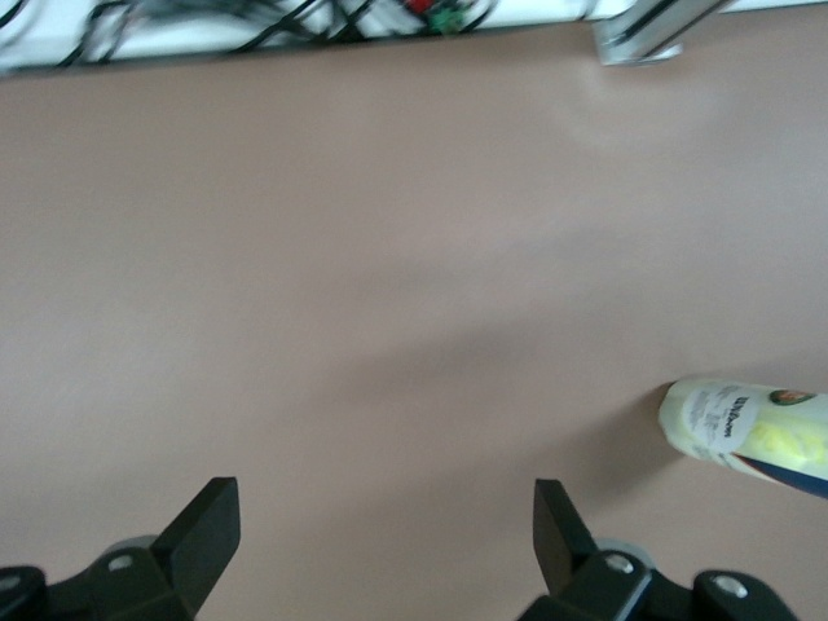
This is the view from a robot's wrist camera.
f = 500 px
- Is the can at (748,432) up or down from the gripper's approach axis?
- Down
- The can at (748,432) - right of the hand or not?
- Yes
